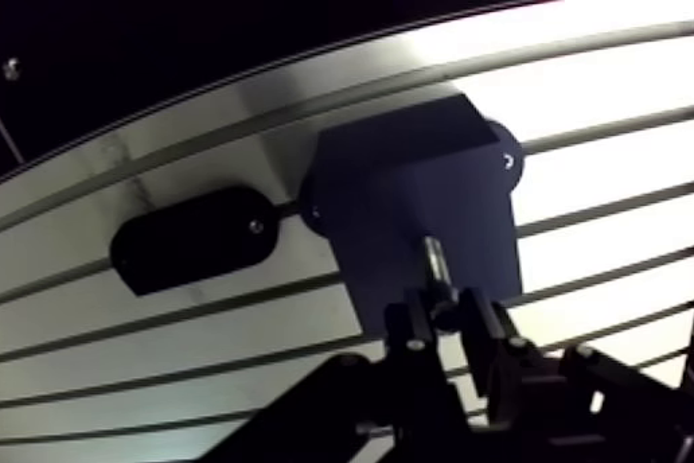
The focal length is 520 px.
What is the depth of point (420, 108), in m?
0.237
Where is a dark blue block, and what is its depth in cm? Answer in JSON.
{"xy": [390, 175], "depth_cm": 19.0}
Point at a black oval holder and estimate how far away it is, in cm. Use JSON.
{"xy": [188, 240], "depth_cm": 27.2}
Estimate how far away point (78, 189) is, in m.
0.269
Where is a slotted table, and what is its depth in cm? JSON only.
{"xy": [591, 120], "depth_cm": 24.6}
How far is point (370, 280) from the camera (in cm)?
21.5
